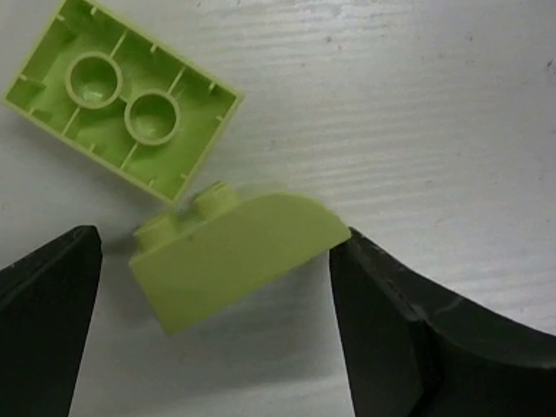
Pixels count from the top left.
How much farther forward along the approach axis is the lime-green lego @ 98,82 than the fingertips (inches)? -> About 0.8 in.
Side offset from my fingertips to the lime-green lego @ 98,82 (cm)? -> Left by 2.9 cm.
